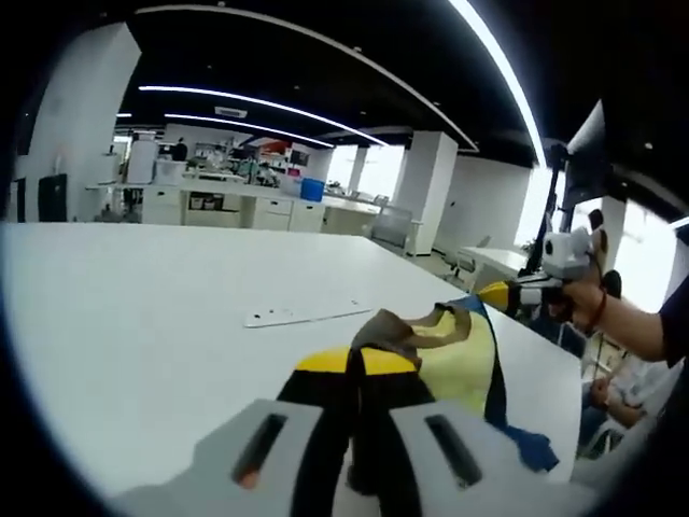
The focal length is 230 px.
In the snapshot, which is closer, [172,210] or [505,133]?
[172,210]

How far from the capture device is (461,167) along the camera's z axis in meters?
4.83

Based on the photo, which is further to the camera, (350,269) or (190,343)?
(350,269)

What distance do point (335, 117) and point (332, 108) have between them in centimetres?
63.8

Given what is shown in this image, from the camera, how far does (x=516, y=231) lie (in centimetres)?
387.0

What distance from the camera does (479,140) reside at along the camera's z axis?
3.95 metres

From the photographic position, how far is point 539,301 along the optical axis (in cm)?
22.6

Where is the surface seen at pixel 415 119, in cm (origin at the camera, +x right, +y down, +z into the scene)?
(128.7, -275.5, 399.4)

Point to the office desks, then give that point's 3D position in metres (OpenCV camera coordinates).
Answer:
(231, 205), at (-2.527, -0.982, 4.197)

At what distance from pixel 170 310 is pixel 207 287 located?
0.386 ft

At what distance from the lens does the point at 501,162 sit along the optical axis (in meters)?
4.07

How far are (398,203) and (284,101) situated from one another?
352.5 centimetres

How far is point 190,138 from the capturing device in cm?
462.7

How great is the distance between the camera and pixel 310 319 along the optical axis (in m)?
0.42

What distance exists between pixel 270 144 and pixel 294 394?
6.75 metres

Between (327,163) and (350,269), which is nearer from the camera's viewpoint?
(350,269)

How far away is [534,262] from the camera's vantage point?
724 mm

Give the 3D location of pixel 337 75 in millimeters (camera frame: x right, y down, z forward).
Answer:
(-251, -2883, 2886)

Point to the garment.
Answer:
(458, 361)

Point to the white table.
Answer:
[140, 312]
